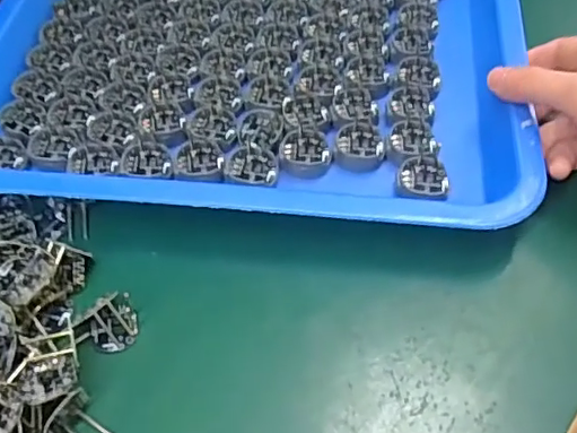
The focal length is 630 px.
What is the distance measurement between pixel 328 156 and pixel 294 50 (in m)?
0.09

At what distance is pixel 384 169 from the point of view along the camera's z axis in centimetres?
35.2

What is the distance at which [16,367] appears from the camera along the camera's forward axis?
27.7 cm

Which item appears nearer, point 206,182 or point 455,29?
point 206,182

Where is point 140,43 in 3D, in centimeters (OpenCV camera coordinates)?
(-9.6, -11.2, 41.2)

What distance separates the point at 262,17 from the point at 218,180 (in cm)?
13.9

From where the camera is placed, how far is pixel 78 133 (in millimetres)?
368

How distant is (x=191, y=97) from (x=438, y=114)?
151mm

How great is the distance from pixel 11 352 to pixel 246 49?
0.752 feet

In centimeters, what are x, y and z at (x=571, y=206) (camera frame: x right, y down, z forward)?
(15.1, -0.6, 33.7)

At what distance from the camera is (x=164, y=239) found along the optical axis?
333 mm

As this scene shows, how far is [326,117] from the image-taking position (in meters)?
0.37

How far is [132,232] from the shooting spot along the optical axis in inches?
13.34

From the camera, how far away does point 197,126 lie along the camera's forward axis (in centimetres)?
36.7

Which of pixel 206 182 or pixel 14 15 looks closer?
pixel 206 182

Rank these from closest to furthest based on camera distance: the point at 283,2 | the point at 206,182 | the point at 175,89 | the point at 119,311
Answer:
the point at 119,311 < the point at 206,182 < the point at 175,89 < the point at 283,2

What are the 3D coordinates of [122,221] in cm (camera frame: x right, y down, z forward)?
(-9.0, 0.2, 34.5)

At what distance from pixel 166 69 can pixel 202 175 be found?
93 millimetres

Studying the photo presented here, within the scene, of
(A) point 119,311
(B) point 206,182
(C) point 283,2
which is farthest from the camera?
(C) point 283,2

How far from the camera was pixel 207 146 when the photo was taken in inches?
14.07

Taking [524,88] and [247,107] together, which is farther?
[247,107]

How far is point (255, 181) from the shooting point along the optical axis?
343 millimetres

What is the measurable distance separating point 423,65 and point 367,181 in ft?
0.31
